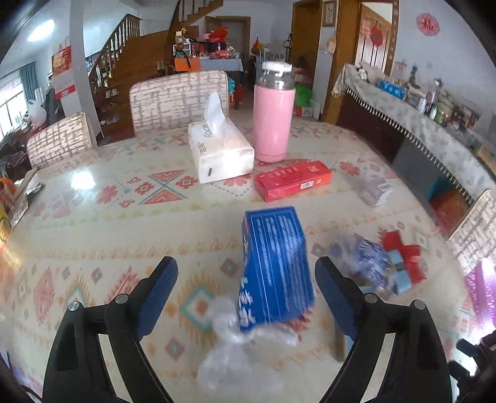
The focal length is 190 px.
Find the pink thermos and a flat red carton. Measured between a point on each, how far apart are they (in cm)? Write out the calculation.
Pink thermos: at (273, 121), depth ≈ 29.3 cm
Flat red carton: at (293, 180), depth ≈ 28.8 cm
Difference across the image ≈ 10.5 cm
Depth difference = 29.3 - 28.8 = 0.5 cm
Total distance = sqrt(difference across the image^2 + depth difference^2) = sqrt(10.5^2 + 0.5^2) = 10.5 cm
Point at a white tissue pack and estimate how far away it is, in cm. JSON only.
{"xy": [220, 155], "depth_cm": 28.1}
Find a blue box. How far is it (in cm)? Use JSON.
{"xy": [274, 267], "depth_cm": 15.1}
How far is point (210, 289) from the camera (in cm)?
19.6
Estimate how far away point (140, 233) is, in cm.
24.1
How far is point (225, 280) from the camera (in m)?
0.204
